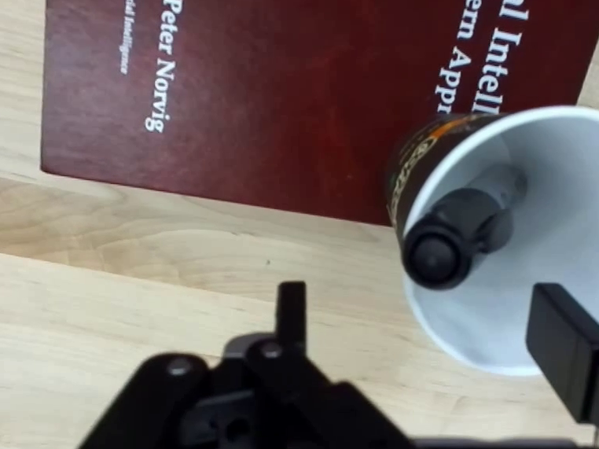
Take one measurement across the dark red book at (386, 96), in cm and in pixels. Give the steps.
Real size ≈ 24.2 cm
Opposite edges: (44, 96), (577, 96)
Size in pixels = 577 - 44 = 533 px
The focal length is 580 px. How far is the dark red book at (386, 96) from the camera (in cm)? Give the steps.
Depth = focal length · real size / size in pixels = 580 · 24.2 / 533 = 26.3 cm
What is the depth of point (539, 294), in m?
0.16
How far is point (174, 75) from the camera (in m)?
0.25
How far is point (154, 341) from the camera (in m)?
0.34
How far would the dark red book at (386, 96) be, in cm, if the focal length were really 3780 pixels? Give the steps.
Depth = focal length · real size / size in pixels = 3780 · 24.2 / 533 = 171.6 cm
